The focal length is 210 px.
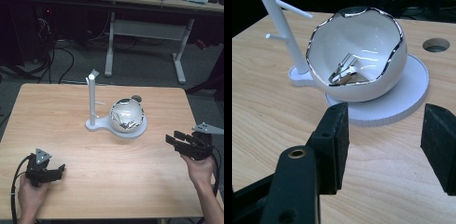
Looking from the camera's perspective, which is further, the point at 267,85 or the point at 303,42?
the point at 303,42

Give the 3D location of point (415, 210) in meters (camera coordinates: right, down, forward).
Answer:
(0.074, 0.101, 0.204)

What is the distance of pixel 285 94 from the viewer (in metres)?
0.388

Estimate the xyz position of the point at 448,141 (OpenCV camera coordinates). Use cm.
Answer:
(3.9, 1.1, 7.3)

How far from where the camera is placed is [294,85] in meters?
0.399

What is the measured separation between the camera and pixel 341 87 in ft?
0.831

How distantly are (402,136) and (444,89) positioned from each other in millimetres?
106

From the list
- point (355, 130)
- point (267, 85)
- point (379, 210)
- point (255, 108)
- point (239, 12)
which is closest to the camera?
point (379, 210)

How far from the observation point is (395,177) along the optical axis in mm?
231

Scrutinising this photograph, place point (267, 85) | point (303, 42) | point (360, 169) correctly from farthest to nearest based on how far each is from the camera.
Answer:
point (303, 42) → point (267, 85) → point (360, 169)

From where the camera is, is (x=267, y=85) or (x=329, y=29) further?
(x=267, y=85)

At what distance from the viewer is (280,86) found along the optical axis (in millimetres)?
408

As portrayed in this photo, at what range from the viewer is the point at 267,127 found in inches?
13.49

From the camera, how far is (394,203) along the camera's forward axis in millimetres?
214

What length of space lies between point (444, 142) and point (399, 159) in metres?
0.176

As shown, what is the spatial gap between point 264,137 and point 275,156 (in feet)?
0.154

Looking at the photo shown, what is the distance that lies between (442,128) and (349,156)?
198 millimetres

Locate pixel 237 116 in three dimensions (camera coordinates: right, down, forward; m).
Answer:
(-0.183, 0.007, 0.382)

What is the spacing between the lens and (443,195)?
8.06 inches

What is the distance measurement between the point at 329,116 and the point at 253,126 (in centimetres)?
29.5

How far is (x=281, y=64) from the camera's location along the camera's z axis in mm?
460

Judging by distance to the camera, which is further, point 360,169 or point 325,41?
point 325,41

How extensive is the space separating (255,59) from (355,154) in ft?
1.209
